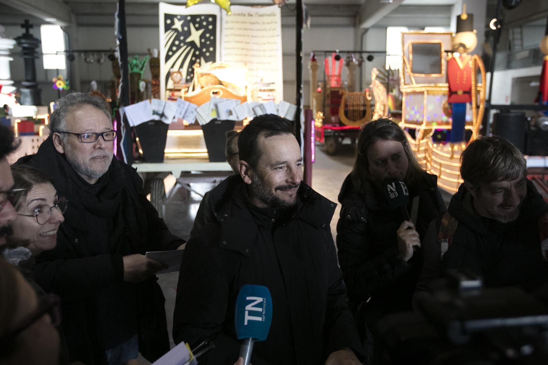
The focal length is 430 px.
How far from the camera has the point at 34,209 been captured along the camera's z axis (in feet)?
4.95

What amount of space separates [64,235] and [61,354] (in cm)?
109

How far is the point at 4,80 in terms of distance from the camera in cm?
1030

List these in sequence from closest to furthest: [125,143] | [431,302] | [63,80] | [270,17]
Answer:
[431,302]
[125,143]
[270,17]
[63,80]

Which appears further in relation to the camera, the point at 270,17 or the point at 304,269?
the point at 270,17

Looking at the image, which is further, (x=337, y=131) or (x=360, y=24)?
(x=360, y=24)

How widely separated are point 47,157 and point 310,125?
11.0 ft

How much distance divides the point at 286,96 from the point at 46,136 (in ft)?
42.9

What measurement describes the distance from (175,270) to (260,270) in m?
0.72

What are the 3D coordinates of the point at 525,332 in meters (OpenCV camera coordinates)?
(0.29, 0.18, 0.51)

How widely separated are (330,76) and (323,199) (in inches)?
529

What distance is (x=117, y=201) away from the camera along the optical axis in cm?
189

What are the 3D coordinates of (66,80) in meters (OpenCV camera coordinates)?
(-8.32, -4.11, 17.29)

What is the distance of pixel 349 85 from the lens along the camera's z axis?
14.6 m

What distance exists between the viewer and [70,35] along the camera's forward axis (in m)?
17.3

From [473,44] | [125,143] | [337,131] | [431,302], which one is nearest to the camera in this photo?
[431,302]

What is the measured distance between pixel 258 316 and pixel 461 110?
19.8ft

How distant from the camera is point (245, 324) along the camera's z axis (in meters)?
1.17

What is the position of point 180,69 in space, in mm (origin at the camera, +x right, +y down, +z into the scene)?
(-1198, -1454, 5498)

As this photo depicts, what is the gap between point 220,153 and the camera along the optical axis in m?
4.62

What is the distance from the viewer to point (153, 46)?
17979 mm

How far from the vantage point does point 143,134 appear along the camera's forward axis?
14.5 feet
